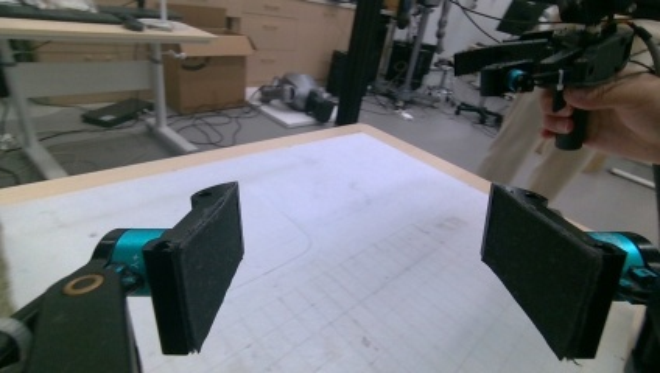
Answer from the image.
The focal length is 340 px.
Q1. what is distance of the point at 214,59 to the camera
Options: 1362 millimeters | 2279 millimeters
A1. 2279 millimeters

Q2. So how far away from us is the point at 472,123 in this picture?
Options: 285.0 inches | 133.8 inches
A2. 133.8 inches

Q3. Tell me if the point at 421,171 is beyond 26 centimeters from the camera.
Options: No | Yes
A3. Yes

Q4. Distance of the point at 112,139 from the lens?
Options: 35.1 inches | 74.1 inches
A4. 74.1 inches

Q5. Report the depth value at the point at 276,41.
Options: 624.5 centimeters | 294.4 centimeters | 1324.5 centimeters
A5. 294.4 centimeters

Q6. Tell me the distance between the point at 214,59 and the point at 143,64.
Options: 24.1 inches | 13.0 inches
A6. 24.1 inches

